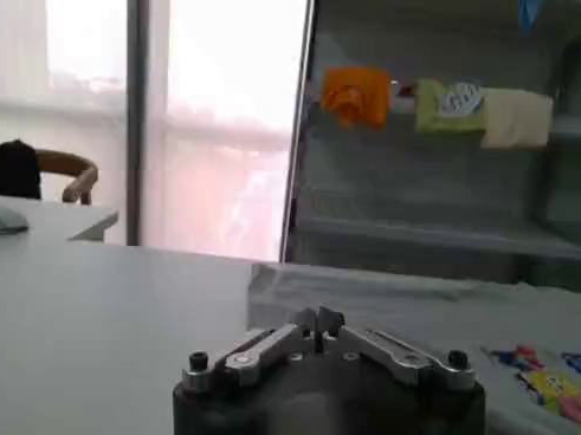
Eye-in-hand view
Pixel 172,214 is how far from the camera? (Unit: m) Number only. 1.77
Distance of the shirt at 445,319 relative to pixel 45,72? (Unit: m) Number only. 1.85
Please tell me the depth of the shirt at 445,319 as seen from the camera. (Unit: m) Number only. 0.49
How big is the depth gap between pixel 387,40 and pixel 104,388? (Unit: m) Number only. 1.08
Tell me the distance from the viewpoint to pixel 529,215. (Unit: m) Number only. 1.48
